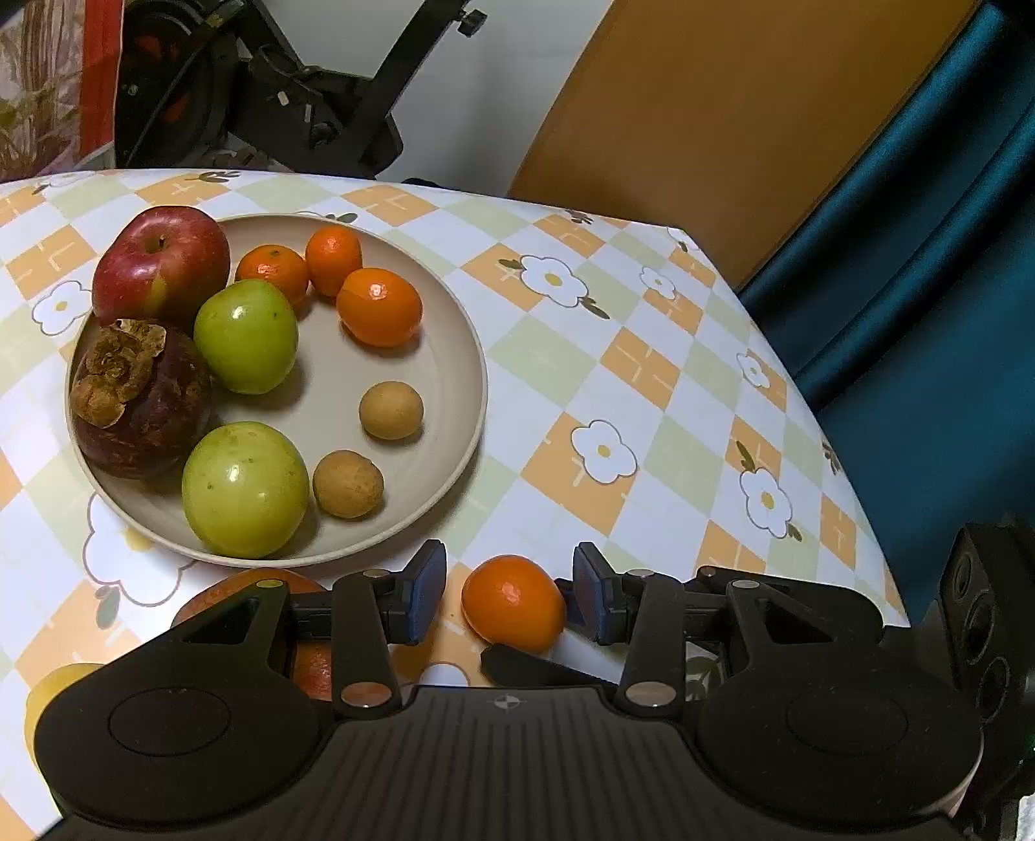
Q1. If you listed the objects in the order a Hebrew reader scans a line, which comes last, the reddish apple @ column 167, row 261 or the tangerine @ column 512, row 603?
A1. the reddish apple

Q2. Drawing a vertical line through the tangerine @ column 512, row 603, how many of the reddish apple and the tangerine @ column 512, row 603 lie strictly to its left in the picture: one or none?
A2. one

